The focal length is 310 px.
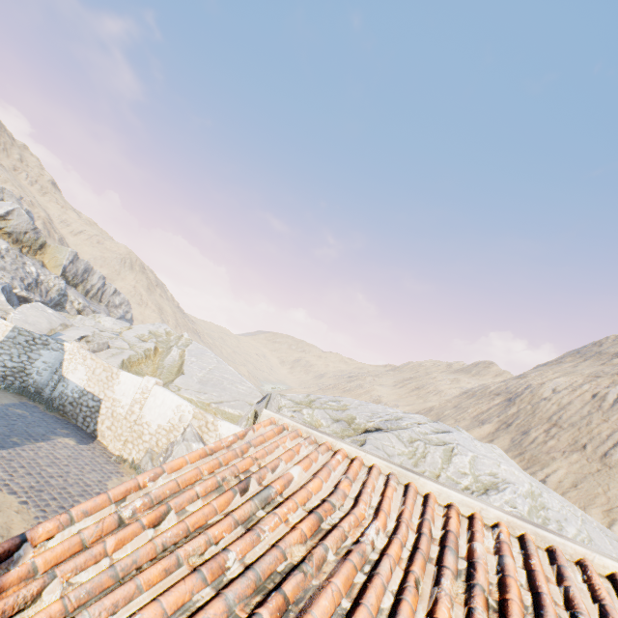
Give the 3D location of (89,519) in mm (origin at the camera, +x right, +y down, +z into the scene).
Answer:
(-1338, 1279, 1882)

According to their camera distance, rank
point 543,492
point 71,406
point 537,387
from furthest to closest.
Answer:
point 537,387 → point 71,406 → point 543,492

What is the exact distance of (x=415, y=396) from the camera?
76688 millimetres

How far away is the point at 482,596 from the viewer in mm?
1859

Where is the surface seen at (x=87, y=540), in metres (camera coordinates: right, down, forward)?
(-1.24, 1.30, 1.73)

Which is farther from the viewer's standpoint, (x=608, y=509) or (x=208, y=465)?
(x=608, y=509)

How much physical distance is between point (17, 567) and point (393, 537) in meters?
2.16

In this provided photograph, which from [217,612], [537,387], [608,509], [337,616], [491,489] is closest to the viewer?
[217,612]

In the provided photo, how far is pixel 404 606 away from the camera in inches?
66.3

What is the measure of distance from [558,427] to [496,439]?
6780 mm

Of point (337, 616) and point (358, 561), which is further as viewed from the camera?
point (358, 561)

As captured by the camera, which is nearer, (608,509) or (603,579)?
(603,579)

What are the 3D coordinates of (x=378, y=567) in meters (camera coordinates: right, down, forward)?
(0.43, 1.59, 1.91)

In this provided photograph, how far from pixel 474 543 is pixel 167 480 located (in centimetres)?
238

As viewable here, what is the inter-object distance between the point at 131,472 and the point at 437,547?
1298cm

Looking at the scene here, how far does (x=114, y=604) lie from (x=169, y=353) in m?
22.9

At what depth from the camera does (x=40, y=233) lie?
3453 cm

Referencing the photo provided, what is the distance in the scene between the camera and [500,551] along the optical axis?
2289 mm

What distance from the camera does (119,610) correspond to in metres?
1.41

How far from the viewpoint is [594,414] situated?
36.1 metres

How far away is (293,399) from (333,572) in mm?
12869

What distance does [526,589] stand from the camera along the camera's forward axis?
6.66 ft

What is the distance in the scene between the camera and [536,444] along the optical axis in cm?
3478
